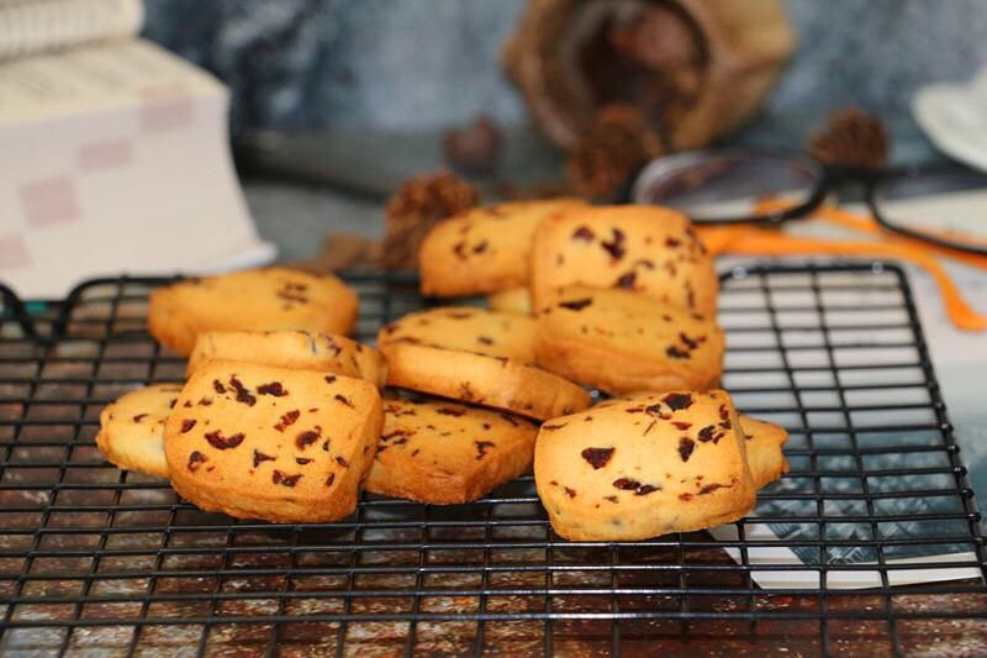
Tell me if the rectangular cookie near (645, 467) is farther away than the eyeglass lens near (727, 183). Nope
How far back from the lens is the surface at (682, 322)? 0.476 meters
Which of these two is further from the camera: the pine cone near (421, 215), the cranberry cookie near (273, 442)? The pine cone
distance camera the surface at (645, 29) 0.653 meters
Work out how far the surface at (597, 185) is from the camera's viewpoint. 0.634 meters
